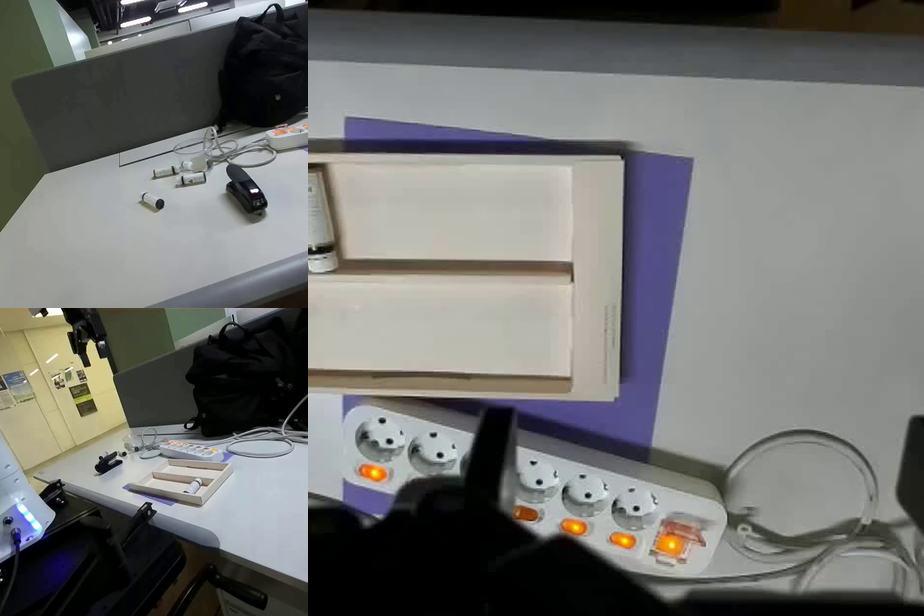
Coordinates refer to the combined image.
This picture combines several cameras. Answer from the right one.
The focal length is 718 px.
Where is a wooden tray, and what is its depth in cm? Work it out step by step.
Position in the image: (597, 294)
Edge pixels: (423, 396), (429, 153)
Size in pixels = sqrt((429 - 423)^2 + (396 - 153)^2) = 243 px
Actual size: about 18.4 cm
Distance from the camera = focal length * actual size / size in pixels = 718 * 18.4 / 243 = 54.4 cm
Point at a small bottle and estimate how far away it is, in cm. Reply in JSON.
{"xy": [310, 210], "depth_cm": 50.8}
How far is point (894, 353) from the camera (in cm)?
57.2
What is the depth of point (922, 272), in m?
0.549
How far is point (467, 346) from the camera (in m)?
0.569
